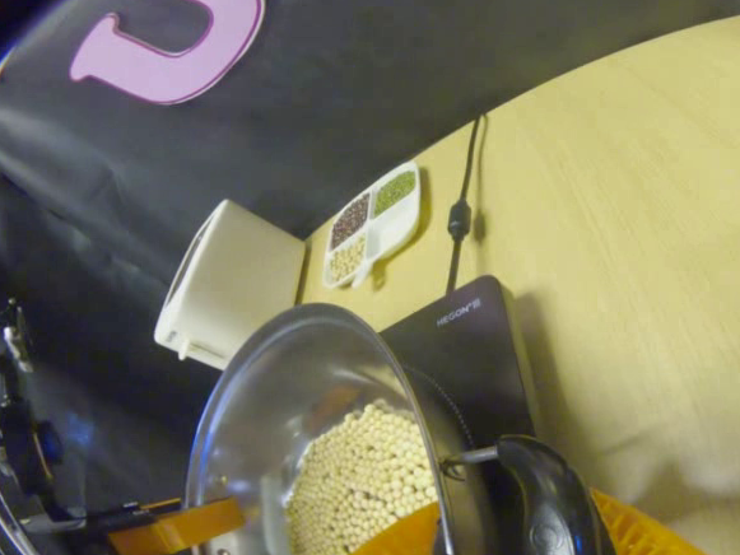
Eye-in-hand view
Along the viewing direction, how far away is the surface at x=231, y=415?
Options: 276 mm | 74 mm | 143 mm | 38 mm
276 mm
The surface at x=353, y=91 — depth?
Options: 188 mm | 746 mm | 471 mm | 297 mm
471 mm
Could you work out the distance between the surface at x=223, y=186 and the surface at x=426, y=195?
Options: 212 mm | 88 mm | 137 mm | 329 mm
329 mm
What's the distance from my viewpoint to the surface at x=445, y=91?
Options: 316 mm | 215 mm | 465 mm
465 mm
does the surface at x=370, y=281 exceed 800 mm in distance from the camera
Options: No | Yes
No
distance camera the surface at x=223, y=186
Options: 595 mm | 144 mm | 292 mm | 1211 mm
595 mm
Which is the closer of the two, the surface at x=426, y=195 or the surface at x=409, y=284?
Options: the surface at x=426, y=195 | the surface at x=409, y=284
the surface at x=409, y=284
